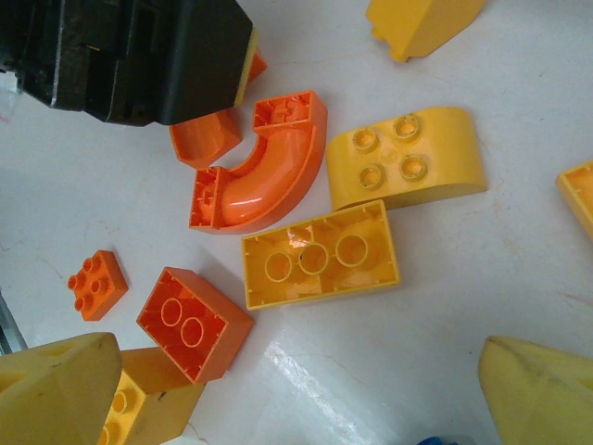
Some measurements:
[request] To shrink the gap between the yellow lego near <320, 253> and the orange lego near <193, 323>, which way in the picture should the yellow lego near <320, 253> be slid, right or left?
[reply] Left.
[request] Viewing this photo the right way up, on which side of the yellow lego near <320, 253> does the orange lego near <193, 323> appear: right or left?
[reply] Left.
